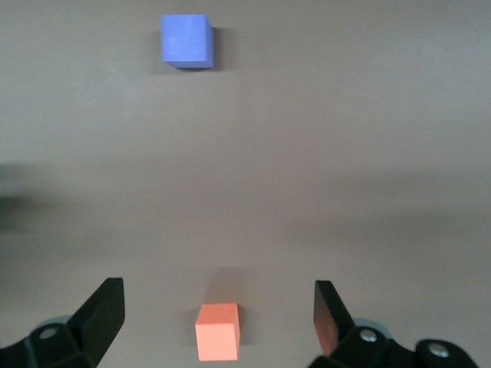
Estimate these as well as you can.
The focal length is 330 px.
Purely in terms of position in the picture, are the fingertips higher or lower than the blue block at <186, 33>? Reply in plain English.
The fingertips are lower in the picture.

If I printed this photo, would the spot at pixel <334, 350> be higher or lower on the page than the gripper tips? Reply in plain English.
In the photo, the spot at pixel <334, 350> appears lower than the gripper tips.

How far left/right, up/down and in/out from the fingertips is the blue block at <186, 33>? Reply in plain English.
Move the gripper 6.1cm left, 20.5cm up and 28.7cm forward.

